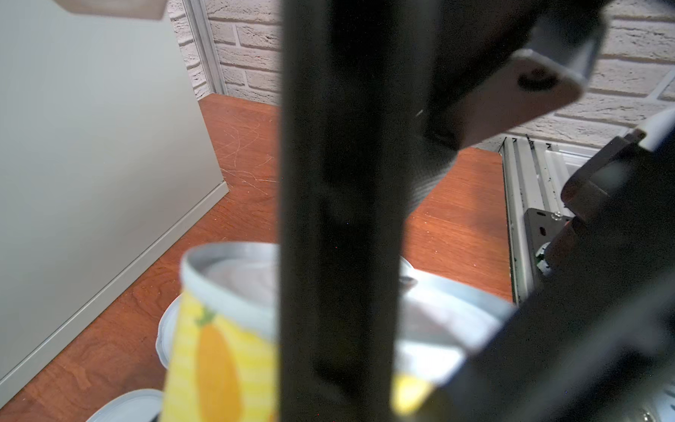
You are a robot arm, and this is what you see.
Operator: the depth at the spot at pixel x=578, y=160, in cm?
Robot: 48.9
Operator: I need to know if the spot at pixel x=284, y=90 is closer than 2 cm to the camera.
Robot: no
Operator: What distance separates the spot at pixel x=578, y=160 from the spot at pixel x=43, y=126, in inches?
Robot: 28.9
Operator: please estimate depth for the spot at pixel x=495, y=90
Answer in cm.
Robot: 6.7
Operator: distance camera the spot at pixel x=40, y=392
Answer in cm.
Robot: 21.3
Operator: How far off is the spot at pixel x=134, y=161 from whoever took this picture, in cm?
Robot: 25.9
